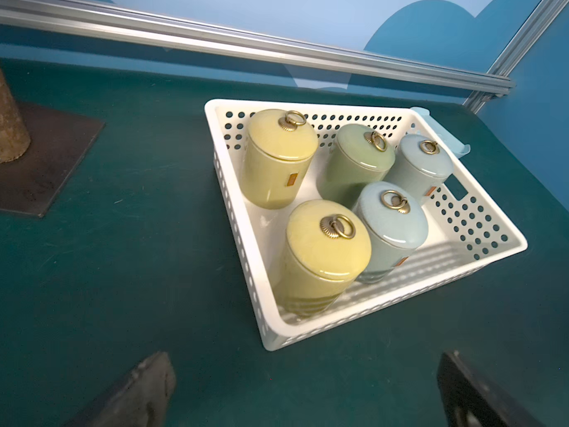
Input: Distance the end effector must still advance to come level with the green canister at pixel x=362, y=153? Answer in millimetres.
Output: roughly 246 mm
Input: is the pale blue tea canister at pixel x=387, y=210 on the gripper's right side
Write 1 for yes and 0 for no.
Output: 1
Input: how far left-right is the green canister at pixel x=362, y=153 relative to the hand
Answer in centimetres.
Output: right: 6.6 cm
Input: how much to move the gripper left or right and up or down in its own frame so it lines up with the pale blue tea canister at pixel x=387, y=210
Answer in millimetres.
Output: right: 79 mm, then down: 43 mm
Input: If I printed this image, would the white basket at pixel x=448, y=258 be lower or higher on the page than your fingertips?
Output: higher
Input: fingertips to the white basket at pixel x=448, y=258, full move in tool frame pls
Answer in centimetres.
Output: right: 19.8 cm, then down: 15.5 cm, then forward: 24.7 cm
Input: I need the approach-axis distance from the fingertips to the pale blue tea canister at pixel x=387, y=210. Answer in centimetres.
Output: roughly 17.2 cm
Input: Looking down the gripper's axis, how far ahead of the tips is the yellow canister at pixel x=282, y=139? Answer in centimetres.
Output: roughly 22.2 cm
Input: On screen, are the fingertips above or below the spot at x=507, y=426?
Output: above
